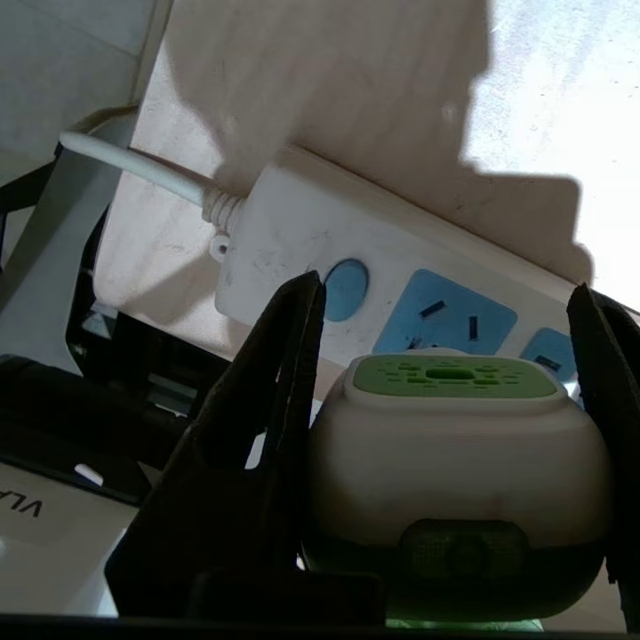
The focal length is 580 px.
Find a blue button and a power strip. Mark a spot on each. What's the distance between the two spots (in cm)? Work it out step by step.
Blue button: pixel (347, 290), depth ≈ 20.1 cm
Power strip: pixel (289, 221), depth ≈ 19.6 cm
Offset across the image ≈ 3.0 cm
Depth offset = 20.1 - 19.6 = 0.5 cm
Total distance = sqrt(offset across the image^2 + depth offset^2) = sqrt(3.0^2 + 0.5^2) = 3.0 cm
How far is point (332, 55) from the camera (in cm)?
19.4
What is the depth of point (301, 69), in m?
0.197
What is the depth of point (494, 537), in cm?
7.4
